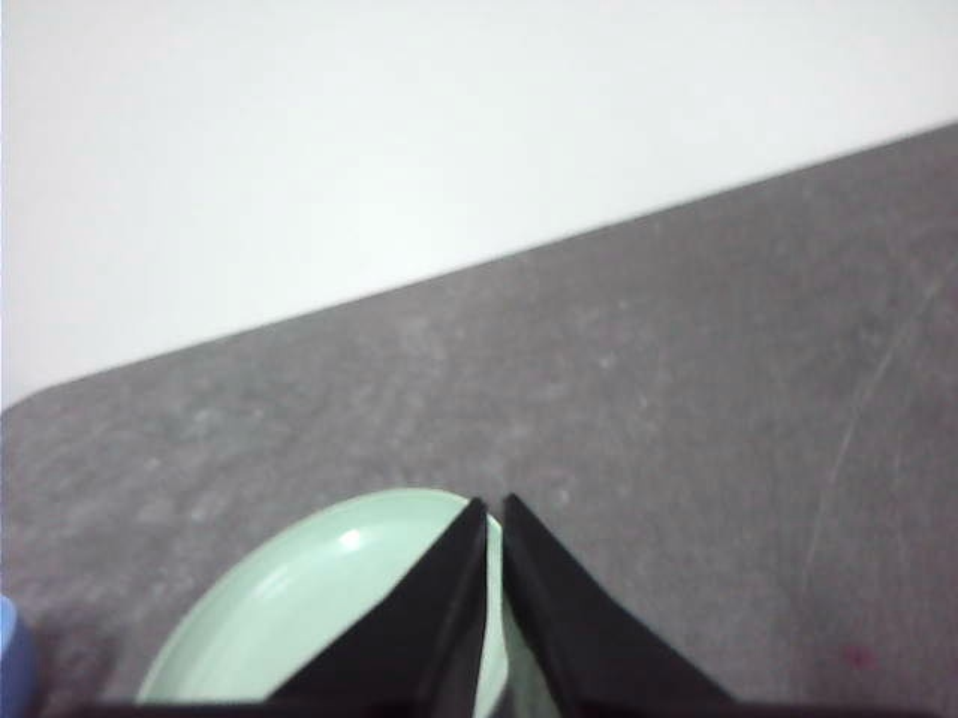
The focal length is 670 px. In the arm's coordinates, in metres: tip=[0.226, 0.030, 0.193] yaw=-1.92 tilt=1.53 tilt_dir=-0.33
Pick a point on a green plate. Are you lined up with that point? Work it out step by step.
Green plate: at (310, 582)
Spot straight below the gripper: below the picture
Gap right in the picture ≈ -0.178 m
Gap up in the picture ≈ 0.210 m
Picture right, in the arm's axes = (cos(yaw), sin(yaw)) = (cos(-1.92), sin(-1.92)) = (-0.342, -0.940)
Picture up, in the arm's axes = (-sin(yaw), cos(yaw)) = (0.940, -0.342)
Move = gap right × picture right + gap up × picture up = -0.178 × (-0.342, -0.940) + 0.210 × (0.940, -0.342) = (0.258, 0.095) m
New position = tip + move = (0.226, 0.030) + (0.258, 0.095) = (0.484, 0.125) m
Distance to move = √(0.258² + 0.095²) = 0.275 m
Lined up (within 0.02 m)? 0.275 ≥ 0.02, so no
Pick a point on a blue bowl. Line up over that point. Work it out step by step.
Blue bowl: at (18, 658)
Spot straight below the gripper: below the picture
Gap right in the picture ≈ -0.324 m
Gap up in the picture ≈ 0.166 m
Picture right, in the arm's axes = (cos(yaw), sin(yaw)) = (cos(-1.92), sin(-1.92)) = (-0.342, -0.940)
Picture up, in the arm's axes = (-sin(yaw), cos(yaw)) = (0.940, -0.342)
Move = gap right × picture right + gap up × picture up = -0.324 × (-0.342, -0.940) + 0.166 × (0.940, -0.342) = (0.267, 0.248) m
New position = tip + move = (0.226, 0.030) + (0.267, 0.248) = (0.493, 0.278) m
Distance to move = √(0.267² + 0.248²) = 0.364 m
Already lined up (within 0.02 m)? 0.364 ≥ 0.02, so no
